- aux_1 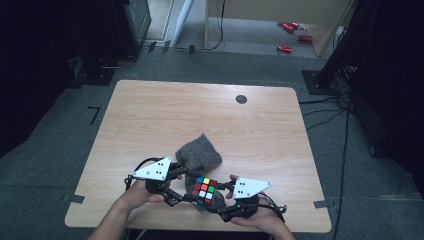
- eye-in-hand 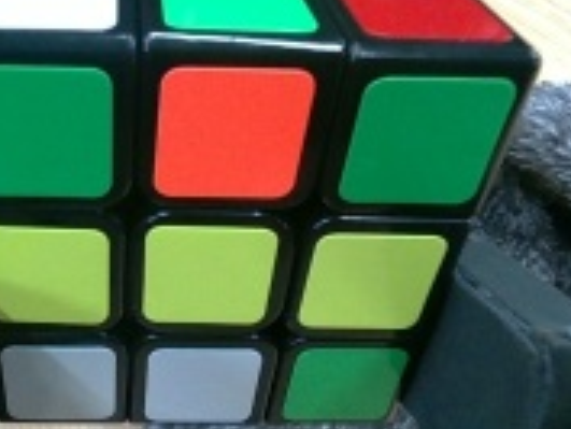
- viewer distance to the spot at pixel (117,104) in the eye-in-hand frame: 0.065 m.
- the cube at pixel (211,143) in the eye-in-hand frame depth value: 0.071 m.
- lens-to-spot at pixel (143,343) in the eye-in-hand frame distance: 0.085 m.
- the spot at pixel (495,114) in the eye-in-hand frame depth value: 0.076 m.
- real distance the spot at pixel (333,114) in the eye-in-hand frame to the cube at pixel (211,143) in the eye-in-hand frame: 0.012 m.
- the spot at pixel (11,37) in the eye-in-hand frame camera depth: 0.061 m.
